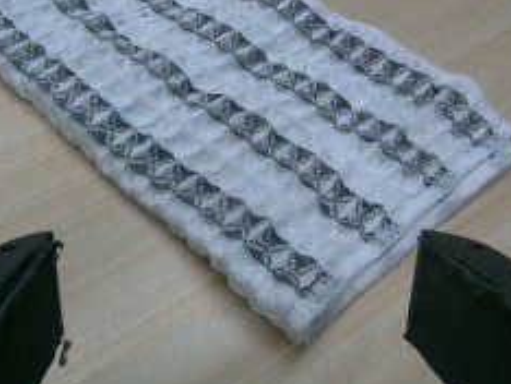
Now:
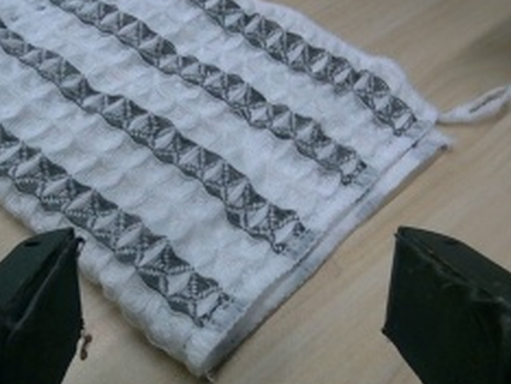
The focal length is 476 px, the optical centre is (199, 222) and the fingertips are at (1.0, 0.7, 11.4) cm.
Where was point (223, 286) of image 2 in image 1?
[321, 265]
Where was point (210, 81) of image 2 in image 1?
[300, 87]
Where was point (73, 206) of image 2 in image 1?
[181, 187]
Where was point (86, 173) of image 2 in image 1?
[191, 159]
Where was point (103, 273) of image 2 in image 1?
[212, 246]
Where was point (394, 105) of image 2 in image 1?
[471, 118]
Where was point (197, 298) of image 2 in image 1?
[297, 274]
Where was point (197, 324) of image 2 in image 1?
[300, 294]
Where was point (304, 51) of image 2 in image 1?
[386, 65]
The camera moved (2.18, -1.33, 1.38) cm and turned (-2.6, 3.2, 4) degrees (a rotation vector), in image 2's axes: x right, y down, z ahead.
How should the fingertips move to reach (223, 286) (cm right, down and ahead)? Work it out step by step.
Same point in image 1: (321, 265)
Lens distortion: small
With the camera's turn undone = (321, 265) rotated by (2.6, -3.2, -4) degrees = (295, 235)
Parallax in x = 295 − 223 = 72 px
Pixels from centre = 295 − 199 = 96 px
Depth = (focal length × move right − pixels from centre × move ahead) / parallax = (476 × 2.18 − 96 × 1.38) / 72 = (1037.68 − 132.48) / 72 = 905.2 / 72 = 12.6 cm
Right of the camera = (x − centre x) × depth / focal length = (223 − 199) × 12.6 / 476 = 0.6 cm
Down from the camera = (y − centre y) × depth / focal length = (286 − 222) × 12.6 / 476 = 1.7 cm
From the fingertips = (right, down, depth) − fingertips = (0.6, 1.7, 12.6) − (1.0, 0.7, 11.4) = (-0.4, 1.0, 1.2) cm
Is that point where the fingertips would close? maybe
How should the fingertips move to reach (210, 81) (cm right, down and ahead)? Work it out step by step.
Same point in image 1: (300, 87)
Lens distortion: small
With the camera's turn undone = (300, 87) rotated by (2.6, -3.2, -4) degrees = (263, 59)
Parallax in x = 263 − 210 = 53 px
Pixels from centre = 263 − 199 = 64 px
Depth = (focal length × move right − pixels from centre × move ahead) / parallax = (476 × 2.18 − 64 × 1.38) / 53 = (1037.68 − 88.32) / 53 = 949.36 / 53 = 17.9 cm
Right of the camera = (x − centre x) × depth / focal length = (210 − 199) × 17.9 / 476 = 0.4 cm
Down from the camera = (y − centre y) × depth / focal length = (81 − 222) × 17.9 / 476 = -5.3 cm
From the fingertips = (right, down, depth) − fingertips = (0.4, -5.3, 17.9) − (1.0, 0.7, 11.4) = (-0.6, -6.0, 6.5) cm
Is that point where the fingertips would close? no
